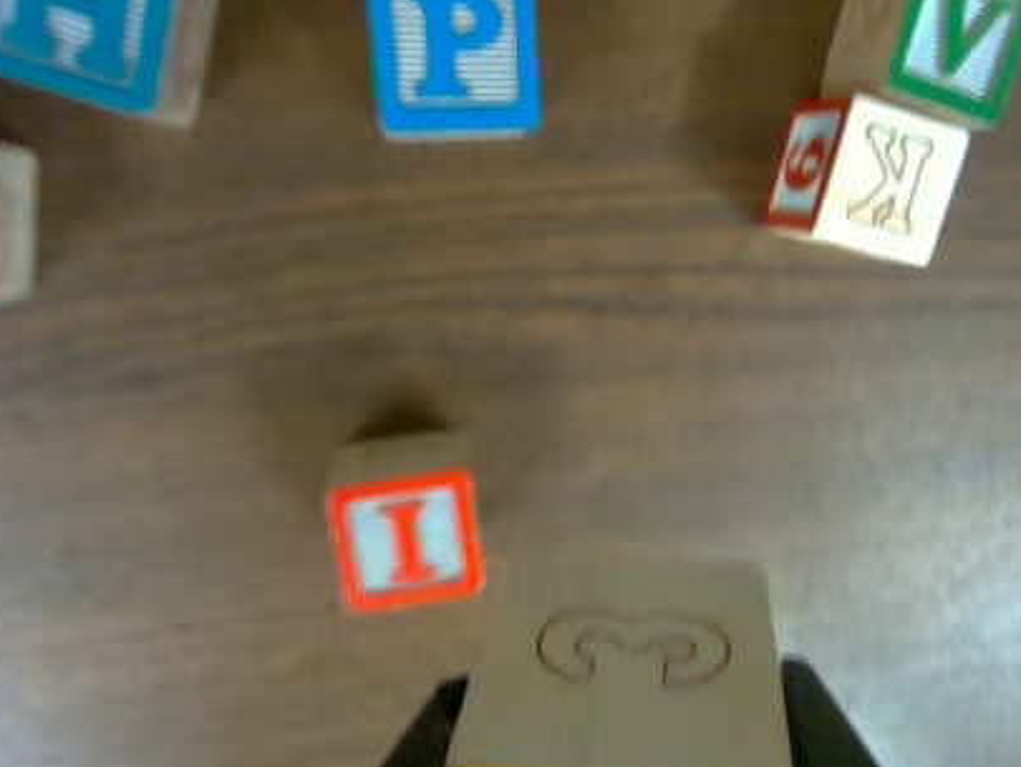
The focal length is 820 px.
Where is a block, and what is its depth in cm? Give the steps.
Position in the image: (452, 23)
Edges: (374, 60), (538, 54)
Span in the image = sqrt((538 - 374)^2 + (60 - 54)^2) = 164 px
Real span ≈ 3.0 cm
Distance = focal length * real span / span in the image = 820 * 3.0 / 164 = 15.0 cm
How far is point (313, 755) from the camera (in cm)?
22.0
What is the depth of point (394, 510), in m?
0.175
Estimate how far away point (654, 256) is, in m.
0.202
